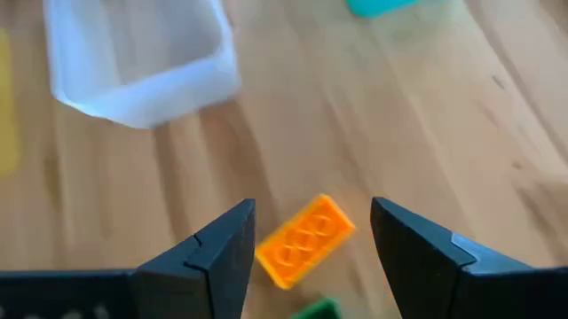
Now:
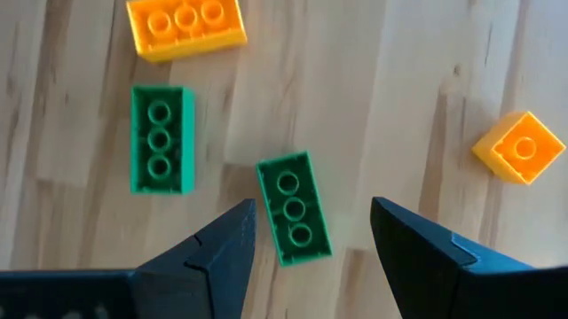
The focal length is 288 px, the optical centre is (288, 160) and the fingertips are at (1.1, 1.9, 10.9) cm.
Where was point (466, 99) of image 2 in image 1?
[542, 184]
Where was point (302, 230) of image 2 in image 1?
out of view
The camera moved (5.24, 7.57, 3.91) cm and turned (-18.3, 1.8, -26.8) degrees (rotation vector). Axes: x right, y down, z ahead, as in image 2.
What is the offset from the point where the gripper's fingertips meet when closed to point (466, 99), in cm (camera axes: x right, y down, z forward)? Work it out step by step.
Match in image 1: (542, 184)
Lens distortion: small
With the camera's turn undone = (542, 184) rotated by (18.3, -1.8, 26.8) degrees = (503, 200)
Parallax in y = 200 - 99 = 101 px
Pixels from centre = 200 - 160 = 40 px
Depth = (focal length * move down - pixels from centre * move ahead) / parallax = (288 * 7.57 - 40 * 3.91) / 101 = (2180.16 - 156.4) / 101 = 2023.76 / 101 = 20.0 cm
Right of the camera = (x - centre x) * depth / focal length = (466 - 288) * 20.0 / 288 = 12.4 cm
Down from the camera = (y - centre y) * depth / focal length = (99 - 160) * 20.0 / 288 = -4.2 cm
Offset = (right, down, depth) - fingertips = (12.4, -4.2, 20.0) - (1.1, 1.9, 10.9) = (11.3, -6.1, 9.1) cm
Between the fingers? no
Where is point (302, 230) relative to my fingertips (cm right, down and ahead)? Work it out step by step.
Match in image 1: out of view, so can't triangulate
Depth: about 17.3 cm
Right of the camera = (x - centre x) * depth / focal length = (302 - 288) * 17.3 / 288 = 0.8 cm
Down from the camera = (y - centre y) * depth / focal length = (230 - 160) * 17.3 / 288 = 4.2 cm
Offset = (right, down, depth) - fingertips = (0.8, 4.2, 17.3) - (1.1, 1.9, 10.9) = (-0.3, 2.3, 6.4) cm
Between the fingers? no
